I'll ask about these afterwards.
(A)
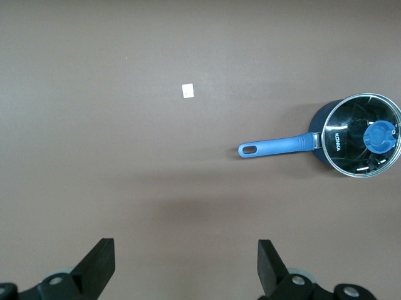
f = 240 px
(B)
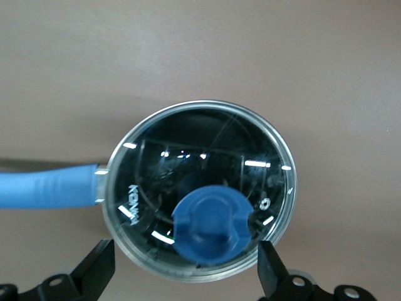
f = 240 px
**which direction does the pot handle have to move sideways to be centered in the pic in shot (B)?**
right

